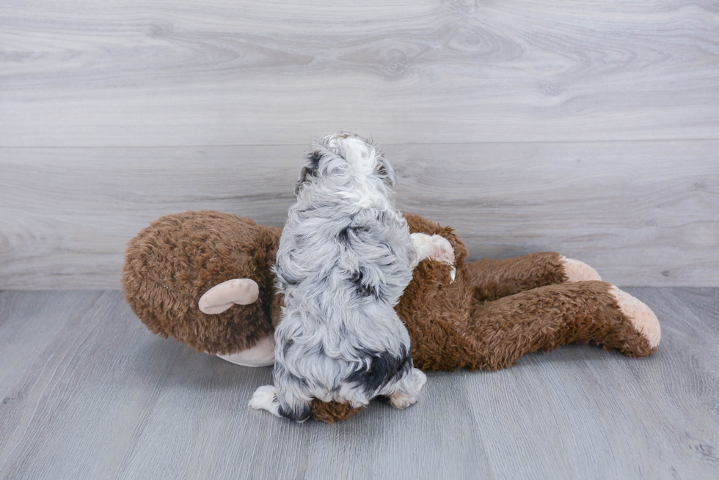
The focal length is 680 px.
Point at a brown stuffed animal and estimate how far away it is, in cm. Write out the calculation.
Position in the image: (437, 306)
Edge pixels: (125, 277), (657, 321)
Apparent size = sqrt((657 - 125)^2 + (321 - 277)^2) = 534 px
True size: about 64.0 cm
Depth = focal length * true size / apparent size = 680 * 64.0 / 534 = 81.5 cm
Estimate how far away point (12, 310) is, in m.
0.98
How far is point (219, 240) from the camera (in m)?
0.79
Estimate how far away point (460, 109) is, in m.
0.90
